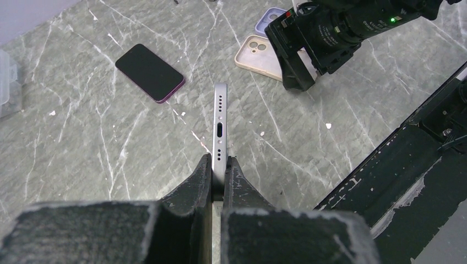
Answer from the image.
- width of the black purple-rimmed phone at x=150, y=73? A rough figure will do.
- 0.07m
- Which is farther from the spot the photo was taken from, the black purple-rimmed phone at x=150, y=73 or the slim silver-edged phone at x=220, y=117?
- The black purple-rimmed phone
